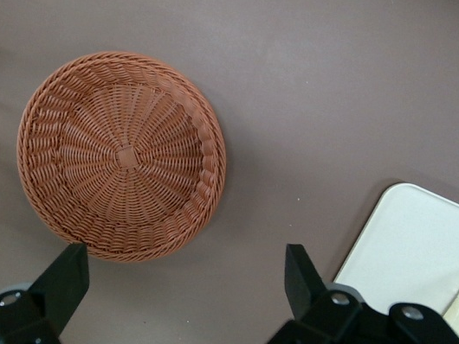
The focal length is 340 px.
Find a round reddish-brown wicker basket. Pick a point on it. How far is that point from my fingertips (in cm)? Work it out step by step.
Where the fingertips would meet: pixel (189, 248), depth ~ 16.3 cm
Round reddish-brown wicker basket: pixel (122, 149), depth ~ 49.3 cm
Forward = object depth - fingertip depth = 49.3 - 16.3 = 33.0 cm
Right of the fingertips ~ -12.3 cm
Down from the fingertips ~ -3.9 cm
Distance = sqrt(forward**2 + right**2 + down**2) = sqrt(33.0**2 + (-12.3)**2 + (-3.9)**2) = 35.4 cm
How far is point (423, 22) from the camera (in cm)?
44.5
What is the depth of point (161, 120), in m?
0.482
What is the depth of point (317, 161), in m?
0.487
